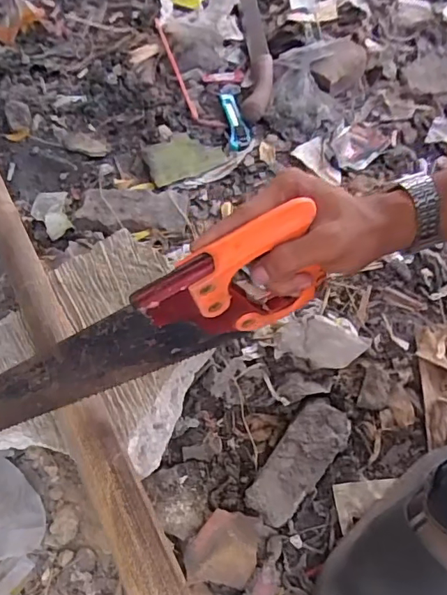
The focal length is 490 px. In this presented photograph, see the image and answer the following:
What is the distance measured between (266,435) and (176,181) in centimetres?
41.2

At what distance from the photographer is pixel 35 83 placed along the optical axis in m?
0.884

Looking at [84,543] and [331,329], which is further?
[331,329]

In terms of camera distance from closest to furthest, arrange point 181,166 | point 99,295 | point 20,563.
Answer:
point 20,563
point 99,295
point 181,166

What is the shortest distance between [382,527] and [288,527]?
0.320ft

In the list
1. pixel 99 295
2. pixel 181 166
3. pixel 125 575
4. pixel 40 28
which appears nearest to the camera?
pixel 125 575

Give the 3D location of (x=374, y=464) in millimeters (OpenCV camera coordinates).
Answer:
(174, 199, 575)

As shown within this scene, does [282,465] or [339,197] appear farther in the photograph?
[282,465]

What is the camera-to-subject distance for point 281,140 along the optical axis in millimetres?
866

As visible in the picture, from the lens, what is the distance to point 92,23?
991 mm

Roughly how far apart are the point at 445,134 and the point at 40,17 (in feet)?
2.321

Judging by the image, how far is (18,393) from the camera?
1.280ft

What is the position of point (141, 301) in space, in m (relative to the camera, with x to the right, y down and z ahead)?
(-0.065, 0.006, 0.378)

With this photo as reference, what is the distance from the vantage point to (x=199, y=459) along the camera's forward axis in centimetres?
56.4

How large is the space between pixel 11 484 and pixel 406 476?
18.12 inches

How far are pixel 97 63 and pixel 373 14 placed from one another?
49.1 centimetres

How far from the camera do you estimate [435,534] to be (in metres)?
0.477

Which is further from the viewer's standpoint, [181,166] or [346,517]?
[181,166]

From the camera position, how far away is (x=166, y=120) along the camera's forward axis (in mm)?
875

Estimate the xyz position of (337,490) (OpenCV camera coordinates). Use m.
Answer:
(0.131, 0.226, 0.557)

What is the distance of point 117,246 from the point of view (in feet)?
2.098

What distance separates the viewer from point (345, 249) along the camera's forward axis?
1.271 feet

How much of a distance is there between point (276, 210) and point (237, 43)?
27.37 inches
